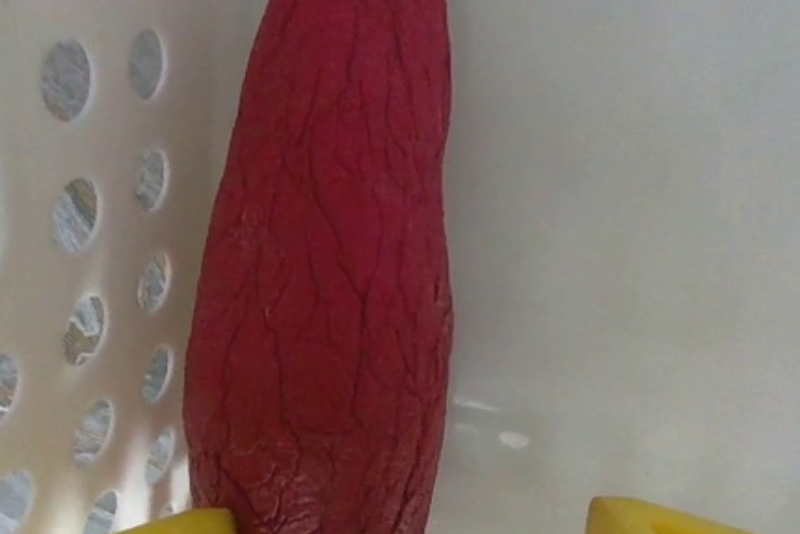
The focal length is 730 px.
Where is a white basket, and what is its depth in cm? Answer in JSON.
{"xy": [737, 92], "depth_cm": 9.7}
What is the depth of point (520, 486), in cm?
12.7
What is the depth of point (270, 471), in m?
0.09
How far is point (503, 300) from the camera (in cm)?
11.4
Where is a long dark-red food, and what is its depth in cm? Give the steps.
Position in the image: (328, 280)
Edges: (201, 273), (450, 292)
Size in pixels = √((450 − 201)² + (292 − 273)²) = 250 px
Real size ≈ 3.1 cm
Distance from the camera = focal length × real size ÷ size in pixels = 730 × 3.1 ÷ 250 = 9.1 cm
